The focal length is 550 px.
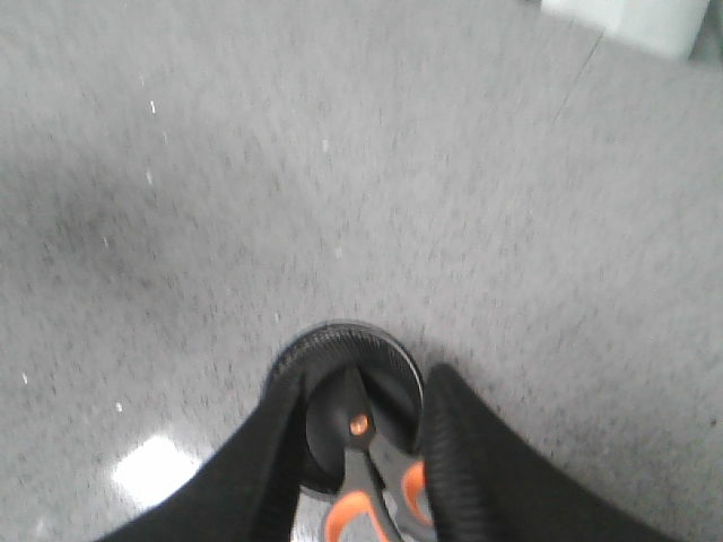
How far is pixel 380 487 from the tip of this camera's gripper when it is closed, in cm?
16.3

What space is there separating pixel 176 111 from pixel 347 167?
167 mm

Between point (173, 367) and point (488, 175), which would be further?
point (488, 175)

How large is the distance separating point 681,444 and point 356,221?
26.3 centimetres

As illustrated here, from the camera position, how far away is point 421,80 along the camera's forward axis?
47.0cm

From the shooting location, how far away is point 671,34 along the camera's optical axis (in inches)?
17.18

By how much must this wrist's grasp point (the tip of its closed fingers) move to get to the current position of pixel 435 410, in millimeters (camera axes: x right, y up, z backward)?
(12, 5, 20)

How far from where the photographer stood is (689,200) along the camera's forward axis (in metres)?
0.403

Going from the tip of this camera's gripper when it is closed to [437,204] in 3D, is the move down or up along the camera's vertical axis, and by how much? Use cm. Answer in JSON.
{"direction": "up", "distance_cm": 7.4}

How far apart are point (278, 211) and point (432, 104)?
15.6cm

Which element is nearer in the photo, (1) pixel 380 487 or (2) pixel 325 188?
(1) pixel 380 487

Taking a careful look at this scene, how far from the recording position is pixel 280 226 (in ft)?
1.433

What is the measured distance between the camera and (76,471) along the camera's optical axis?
0.386 meters

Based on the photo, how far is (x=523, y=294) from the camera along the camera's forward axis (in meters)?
0.393

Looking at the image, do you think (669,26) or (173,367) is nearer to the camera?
(173,367)

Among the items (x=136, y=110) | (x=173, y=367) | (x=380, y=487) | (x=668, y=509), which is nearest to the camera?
(x=380, y=487)

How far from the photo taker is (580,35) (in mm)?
465

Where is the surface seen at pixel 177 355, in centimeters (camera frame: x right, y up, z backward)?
(-13.8, -7.0, -40.8)

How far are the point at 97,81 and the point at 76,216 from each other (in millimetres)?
138

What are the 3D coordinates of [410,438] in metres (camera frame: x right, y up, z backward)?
(0.025, -0.101, -0.312)

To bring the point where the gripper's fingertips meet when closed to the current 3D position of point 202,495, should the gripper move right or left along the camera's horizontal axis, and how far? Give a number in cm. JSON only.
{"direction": "left", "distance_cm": 2.1}

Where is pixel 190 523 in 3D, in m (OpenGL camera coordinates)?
(-0.020, -0.030, -0.064)

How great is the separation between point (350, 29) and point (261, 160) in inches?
5.86

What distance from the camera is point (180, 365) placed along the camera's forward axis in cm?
40.5

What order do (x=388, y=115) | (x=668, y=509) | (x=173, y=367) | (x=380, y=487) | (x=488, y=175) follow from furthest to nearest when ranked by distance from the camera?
(x=388, y=115), (x=488, y=175), (x=173, y=367), (x=668, y=509), (x=380, y=487)

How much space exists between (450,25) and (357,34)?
0.268ft

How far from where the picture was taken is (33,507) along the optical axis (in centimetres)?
38.1
